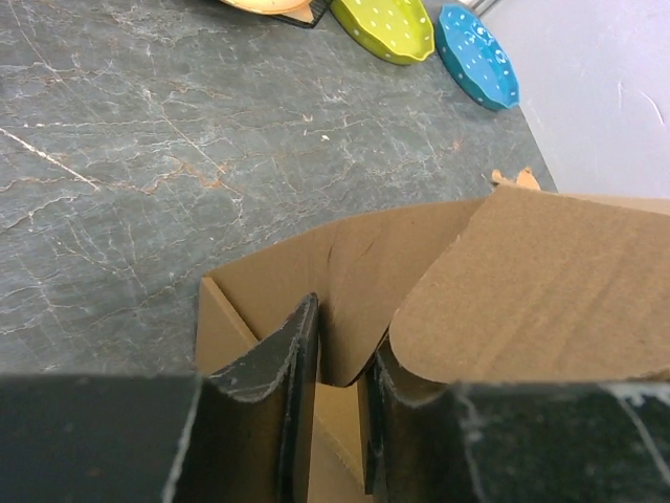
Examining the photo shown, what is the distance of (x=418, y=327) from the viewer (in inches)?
3.65

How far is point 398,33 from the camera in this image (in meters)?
0.547

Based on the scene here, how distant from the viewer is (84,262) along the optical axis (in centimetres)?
23.5

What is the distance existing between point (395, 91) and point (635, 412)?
0.520 meters

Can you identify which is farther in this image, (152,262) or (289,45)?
(289,45)

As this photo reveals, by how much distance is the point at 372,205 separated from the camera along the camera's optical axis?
15.81 inches

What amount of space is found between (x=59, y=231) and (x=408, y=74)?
456 millimetres

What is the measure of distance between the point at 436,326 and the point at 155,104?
0.290 metres

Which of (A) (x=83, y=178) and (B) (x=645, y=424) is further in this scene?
(A) (x=83, y=178)

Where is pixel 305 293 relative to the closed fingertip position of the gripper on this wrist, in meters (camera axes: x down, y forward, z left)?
(-0.003, 0.005, 0.012)

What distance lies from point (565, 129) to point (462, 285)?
0.762 m

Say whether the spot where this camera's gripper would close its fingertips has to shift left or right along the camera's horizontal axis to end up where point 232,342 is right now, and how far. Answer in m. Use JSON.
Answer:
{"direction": "left", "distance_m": 0.053}

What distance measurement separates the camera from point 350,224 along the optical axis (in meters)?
0.138

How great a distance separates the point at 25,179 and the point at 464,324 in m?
0.258

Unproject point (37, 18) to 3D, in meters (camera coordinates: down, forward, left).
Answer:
(-0.155, 0.270, 0.201)

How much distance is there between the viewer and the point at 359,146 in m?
0.424

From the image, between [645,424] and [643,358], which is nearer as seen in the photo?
[645,424]

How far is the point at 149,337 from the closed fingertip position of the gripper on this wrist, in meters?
0.148

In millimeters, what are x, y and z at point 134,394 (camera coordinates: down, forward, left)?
(12, 33, 17)

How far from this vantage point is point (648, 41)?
62.8cm

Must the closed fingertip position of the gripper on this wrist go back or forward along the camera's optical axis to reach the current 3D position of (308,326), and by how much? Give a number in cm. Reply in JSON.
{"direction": "back", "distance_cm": 3.3}

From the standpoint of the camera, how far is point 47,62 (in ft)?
0.864

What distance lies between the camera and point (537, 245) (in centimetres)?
9.3

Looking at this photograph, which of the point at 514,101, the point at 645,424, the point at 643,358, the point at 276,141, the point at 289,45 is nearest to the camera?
the point at 645,424

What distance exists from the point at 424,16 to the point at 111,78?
18.27 inches

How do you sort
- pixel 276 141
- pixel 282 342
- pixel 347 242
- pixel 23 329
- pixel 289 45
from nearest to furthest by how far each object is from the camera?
pixel 282 342 → pixel 347 242 → pixel 23 329 → pixel 276 141 → pixel 289 45

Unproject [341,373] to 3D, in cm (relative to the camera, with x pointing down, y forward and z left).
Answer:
(3.5, 11.9, 0.0)
